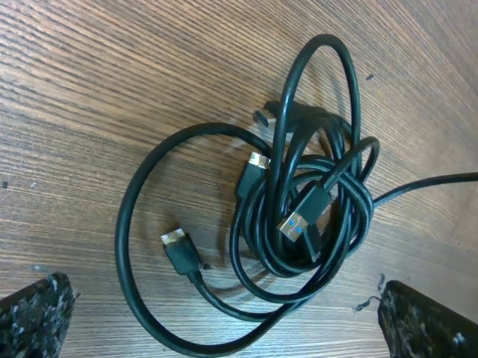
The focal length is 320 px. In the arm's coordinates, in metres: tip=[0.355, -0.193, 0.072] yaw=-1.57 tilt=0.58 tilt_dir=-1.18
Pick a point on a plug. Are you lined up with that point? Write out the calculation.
Plug: pixel (180, 249)
Going straight down, the gripper lands at: (142, 210)
Offset right in the picture ~ 0.016 m
Offset up in the picture ~ -0.021 m
Picture right, in the arm's axes = (cos(yaw), sin(yaw)) = (cos(-1.57), sin(-1.57)) = (0.001, -1.000)
Picture up, in the arm's axes = (-sin(yaw), cos(yaw)) = (1.000, 0.001)
Move = offset right * picture right + offset up * picture up = 0.016 * (0.001, -1.000) + (-0.021) * (1.000, 0.001) = (-0.021, -0.016) m
Goal = tip + move = (0.355, -0.193) + (-0.021, -0.016) = (0.334, -0.209) m
Distance to move = sqrt((-0.021)**2 + (-0.016)**2) = 0.026 m
Lined up (within 0.02 m)? 0.026 >= 0.02, so no
